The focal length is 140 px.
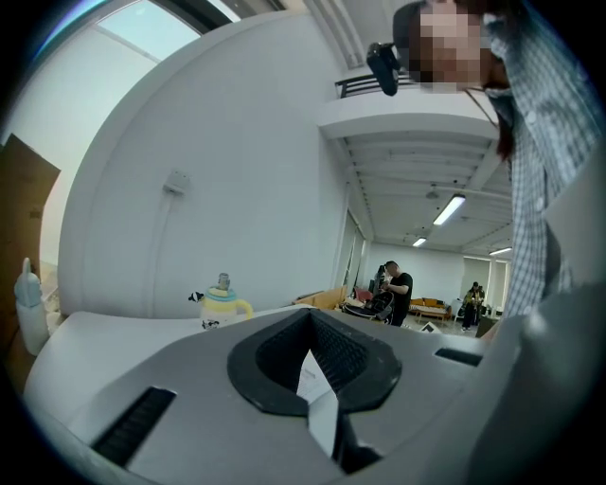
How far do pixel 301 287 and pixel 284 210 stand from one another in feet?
2.42

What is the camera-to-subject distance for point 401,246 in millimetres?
5033

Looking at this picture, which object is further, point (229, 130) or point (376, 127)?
point (376, 127)

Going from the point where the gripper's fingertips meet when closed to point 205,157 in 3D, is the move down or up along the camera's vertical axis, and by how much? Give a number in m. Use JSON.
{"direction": "up", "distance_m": 0.418}

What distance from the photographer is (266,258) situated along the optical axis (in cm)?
88.9

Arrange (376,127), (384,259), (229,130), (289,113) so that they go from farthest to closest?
1. (384,259)
2. (376,127)
3. (289,113)
4. (229,130)

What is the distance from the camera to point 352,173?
7.175ft

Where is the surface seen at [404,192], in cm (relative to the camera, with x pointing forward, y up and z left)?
(237.9, 96.0, -195.3)

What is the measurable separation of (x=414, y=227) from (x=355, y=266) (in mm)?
2286

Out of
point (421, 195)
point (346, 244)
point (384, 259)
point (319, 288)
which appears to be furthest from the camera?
point (384, 259)

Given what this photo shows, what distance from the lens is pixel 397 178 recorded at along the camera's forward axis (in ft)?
6.81

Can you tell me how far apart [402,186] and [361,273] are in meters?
3.83

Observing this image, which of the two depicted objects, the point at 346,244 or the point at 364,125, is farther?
the point at 346,244

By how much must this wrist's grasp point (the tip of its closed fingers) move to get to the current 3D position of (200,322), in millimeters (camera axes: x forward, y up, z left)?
(319, -253, 404)

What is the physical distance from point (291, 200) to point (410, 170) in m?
2.03

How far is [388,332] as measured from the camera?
64 millimetres

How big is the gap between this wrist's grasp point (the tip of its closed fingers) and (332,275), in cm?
208.3

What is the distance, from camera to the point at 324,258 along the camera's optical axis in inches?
69.65

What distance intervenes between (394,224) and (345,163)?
317.6 centimetres

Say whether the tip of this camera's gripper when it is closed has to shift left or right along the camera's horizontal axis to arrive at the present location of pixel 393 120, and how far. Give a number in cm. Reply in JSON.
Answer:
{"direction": "right", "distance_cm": 81.4}

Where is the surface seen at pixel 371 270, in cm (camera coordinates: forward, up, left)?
(538.5, -115.3, -269.1)

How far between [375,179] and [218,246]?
266.0 cm

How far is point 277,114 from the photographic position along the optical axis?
0.78 metres

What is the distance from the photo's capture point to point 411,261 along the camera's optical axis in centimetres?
479.2

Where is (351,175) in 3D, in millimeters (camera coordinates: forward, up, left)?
(2187, 1100, -781)

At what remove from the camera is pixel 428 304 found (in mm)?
4191

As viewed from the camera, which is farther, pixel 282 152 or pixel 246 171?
pixel 282 152
